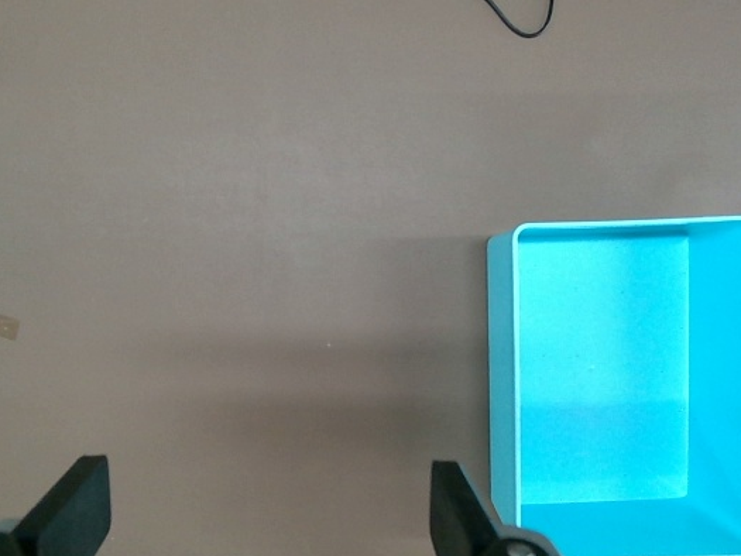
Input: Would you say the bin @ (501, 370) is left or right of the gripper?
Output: Looks like right.
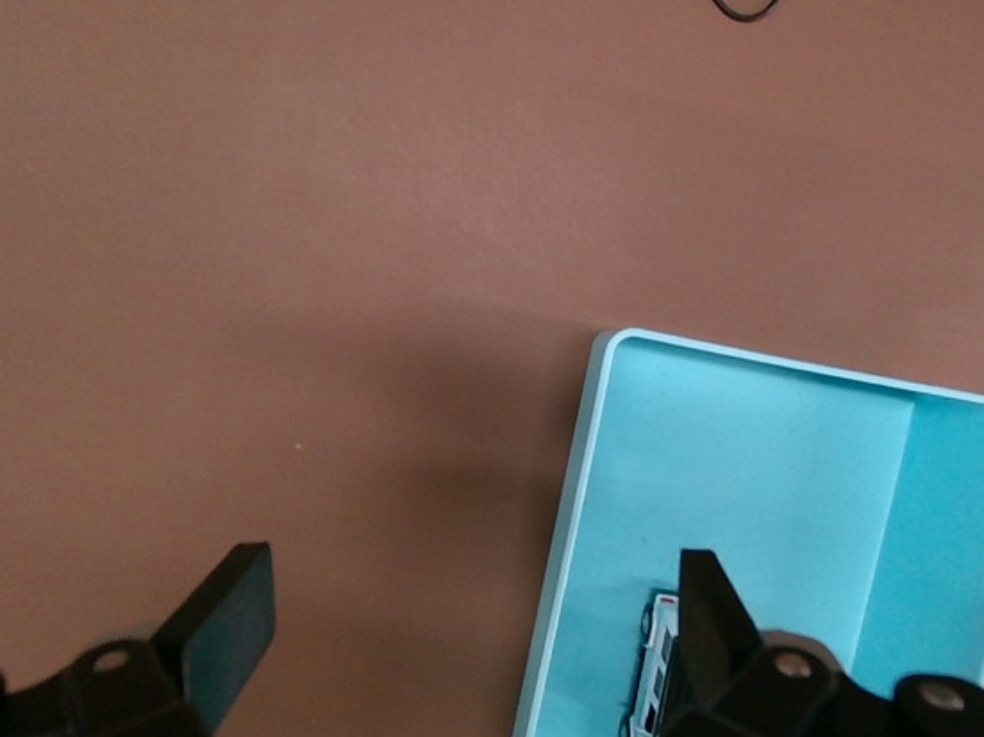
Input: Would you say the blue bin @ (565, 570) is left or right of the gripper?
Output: Looks like right.
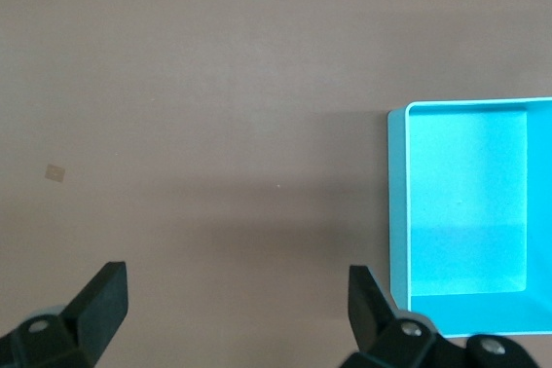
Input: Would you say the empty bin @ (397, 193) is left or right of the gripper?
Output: Looks like right.
